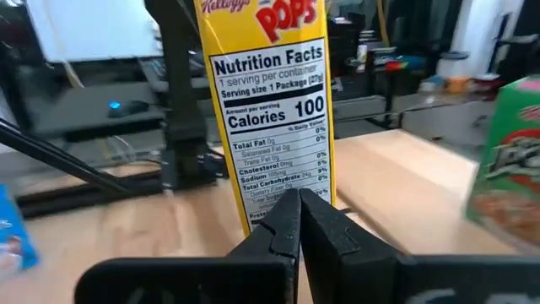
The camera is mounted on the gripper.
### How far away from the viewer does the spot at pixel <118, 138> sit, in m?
About 0.858 meters

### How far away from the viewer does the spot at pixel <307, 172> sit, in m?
About 0.116 meters

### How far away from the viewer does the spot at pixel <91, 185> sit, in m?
About 0.573 meters

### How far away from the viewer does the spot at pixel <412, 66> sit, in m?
About 3.146 meters

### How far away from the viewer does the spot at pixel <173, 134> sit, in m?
About 0.518 meters

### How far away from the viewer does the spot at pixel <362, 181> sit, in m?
About 0.317 meters

